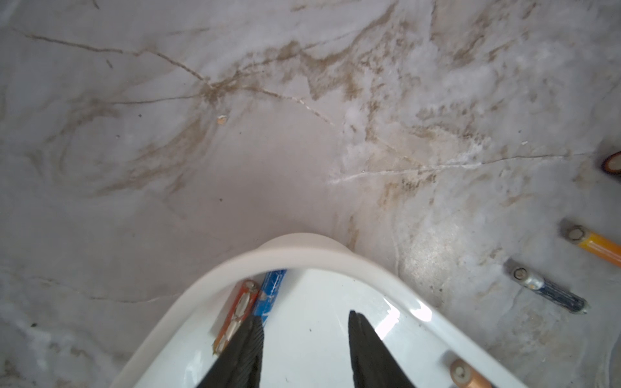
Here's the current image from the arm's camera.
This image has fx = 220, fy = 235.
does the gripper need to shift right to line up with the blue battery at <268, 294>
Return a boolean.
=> False
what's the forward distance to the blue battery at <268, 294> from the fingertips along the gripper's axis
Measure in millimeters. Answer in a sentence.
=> It's 26 mm.
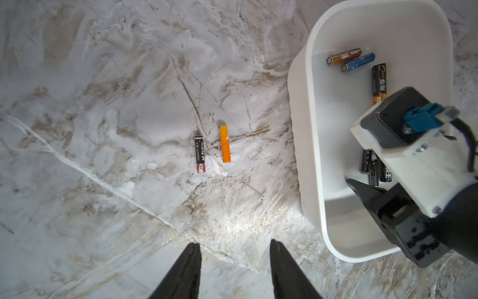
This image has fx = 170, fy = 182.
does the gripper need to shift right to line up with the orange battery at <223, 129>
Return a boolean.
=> False
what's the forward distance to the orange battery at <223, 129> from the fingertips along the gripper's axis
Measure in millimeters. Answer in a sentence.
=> It's 130 mm.
